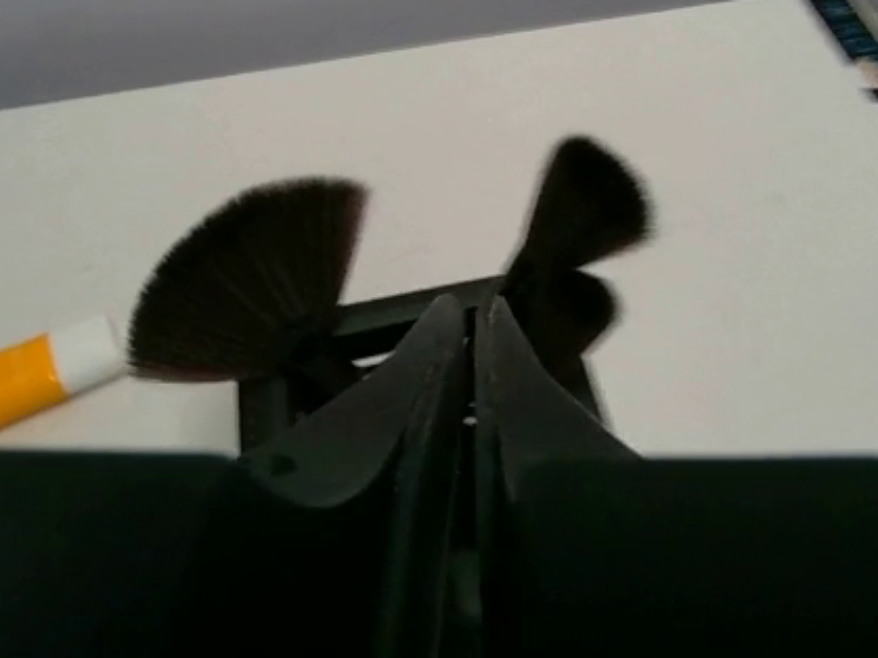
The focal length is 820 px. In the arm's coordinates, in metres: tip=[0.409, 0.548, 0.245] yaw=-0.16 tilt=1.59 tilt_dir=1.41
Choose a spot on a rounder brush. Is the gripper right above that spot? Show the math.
Rounder brush: pixel (587, 212)
Spot straight below the gripper: (485, 640)
Offset right in the image ≈ 0.030 m
Offset up in the image ≈ 0.067 m
Image right, in the arm's axes = (cos(yaw), sin(yaw)) = (cos(-0.16), sin(-0.16)) = (0.987, -0.159)
Image up, in the arm's axes = (-sin(yaw), cos(yaw)) = (0.159, 0.987)
Move = offset right × image right + offset up × image up = 0.030 × (0.987, -0.159) + 0.067 × (0.159, 0.987) = (0.040, 0.061) m
New position = tip + move = (0.409, 0.548) + (0.040, 0.061) = (0.449, 0.609) m
Distance to move = √(0.040² + 0.061²) = 0.073 m
Lined up (within 0.02 m)? 0.073 ≥ 0.02, so no
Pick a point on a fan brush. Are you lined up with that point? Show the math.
Fan brush: pixel (248, 279)
Spot straight below the gripper: (485, 640)
Offset right in the image ≈ -0.067 m
Offset up in the image ≈ 0.056 m
Image right, in the arm's axes = (cos(yaw), sin(yaw)) = (cos(-0.16), sin(-0.16)) = (0.987, -0.159)
Image up, in the arm's axes = (-sin(yaw), cos(yaw)) = (0.159, 0.987)
Move = offset right × image right + offset up × image up = -0.067 × (0.987, -0.159) + 0.056 × (0.159, 0.987) = (-0.057, 0.066) m
New position = tip + move = (0.409, 0.548) + (-0.057, 0.066) = (0.352, 0.614) m
Distance to move = √((-0.057)² + 0.066²) = 0.087 m
Lined up (within 0.02 m)? 0.087 ≥ 0.02, so no
